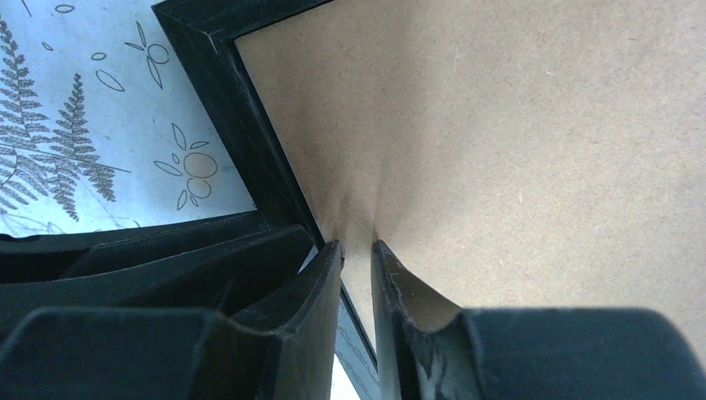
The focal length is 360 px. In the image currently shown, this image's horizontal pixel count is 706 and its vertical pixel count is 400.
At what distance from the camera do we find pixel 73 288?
3.06 inches

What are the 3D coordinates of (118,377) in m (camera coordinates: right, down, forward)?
(-0.020, 0.014, 0.030)

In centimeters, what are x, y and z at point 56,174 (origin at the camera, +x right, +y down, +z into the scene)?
(-11.8, -1.2, 14.0)

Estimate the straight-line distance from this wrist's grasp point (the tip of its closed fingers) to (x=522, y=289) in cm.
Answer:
8.4

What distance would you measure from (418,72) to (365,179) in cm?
4.3

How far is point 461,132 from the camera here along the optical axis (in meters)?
0.131

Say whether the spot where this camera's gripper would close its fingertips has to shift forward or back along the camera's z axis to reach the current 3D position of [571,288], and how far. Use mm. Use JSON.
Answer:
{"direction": "forward", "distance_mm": 21}

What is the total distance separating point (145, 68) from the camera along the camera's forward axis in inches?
4.88

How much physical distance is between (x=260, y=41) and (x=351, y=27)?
1.15 inches

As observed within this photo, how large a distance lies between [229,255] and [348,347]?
3.68 inches

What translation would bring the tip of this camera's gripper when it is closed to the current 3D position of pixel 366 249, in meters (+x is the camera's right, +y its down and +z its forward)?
(0.005, 0.001, 0.003)

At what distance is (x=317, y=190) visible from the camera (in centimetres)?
13.9

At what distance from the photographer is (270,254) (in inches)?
4.79

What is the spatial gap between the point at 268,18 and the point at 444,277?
124mm

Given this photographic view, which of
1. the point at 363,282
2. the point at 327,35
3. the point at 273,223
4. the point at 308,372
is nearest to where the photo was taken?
the point at 308,372

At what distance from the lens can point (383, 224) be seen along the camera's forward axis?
0.147m

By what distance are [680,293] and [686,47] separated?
121 mm

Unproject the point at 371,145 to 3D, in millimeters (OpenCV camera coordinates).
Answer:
(6, -21, 131)

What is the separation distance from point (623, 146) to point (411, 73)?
8.9cm

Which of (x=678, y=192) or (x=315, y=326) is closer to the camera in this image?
(x=315, y=326)

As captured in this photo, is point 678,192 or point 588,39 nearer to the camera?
point 588,39

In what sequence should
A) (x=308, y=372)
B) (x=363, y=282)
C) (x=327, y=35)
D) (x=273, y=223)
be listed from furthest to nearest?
(x=363, y=282), (x=273, y=223), (x=327, y=35), (x=308, y=372)

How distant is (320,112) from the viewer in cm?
12.5

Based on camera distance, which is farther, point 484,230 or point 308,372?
point 484,230

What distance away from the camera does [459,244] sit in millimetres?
155

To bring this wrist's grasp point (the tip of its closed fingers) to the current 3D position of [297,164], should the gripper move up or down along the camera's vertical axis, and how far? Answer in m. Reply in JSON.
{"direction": "up", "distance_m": 0.033}

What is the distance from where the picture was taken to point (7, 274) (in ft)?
0.284
